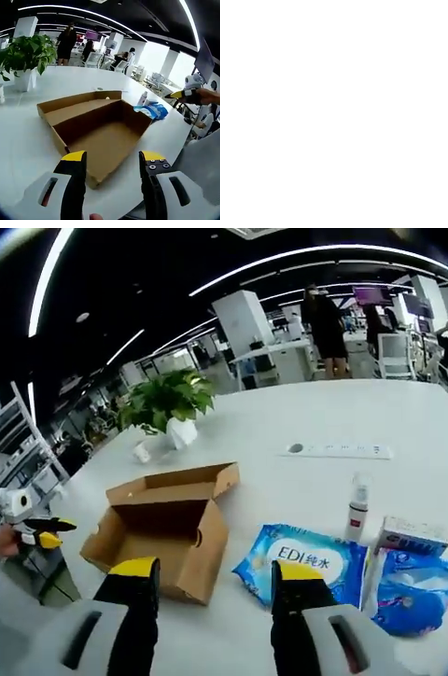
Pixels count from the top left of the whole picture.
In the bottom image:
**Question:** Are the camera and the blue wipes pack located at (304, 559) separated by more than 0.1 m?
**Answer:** yes

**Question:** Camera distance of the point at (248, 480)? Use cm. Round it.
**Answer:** 46 cm

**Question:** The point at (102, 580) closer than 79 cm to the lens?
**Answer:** yes

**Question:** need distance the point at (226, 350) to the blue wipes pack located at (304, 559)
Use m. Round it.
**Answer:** 6.10 m

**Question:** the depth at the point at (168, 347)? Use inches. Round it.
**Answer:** 212 in

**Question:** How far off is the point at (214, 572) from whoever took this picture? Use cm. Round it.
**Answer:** 27 cm

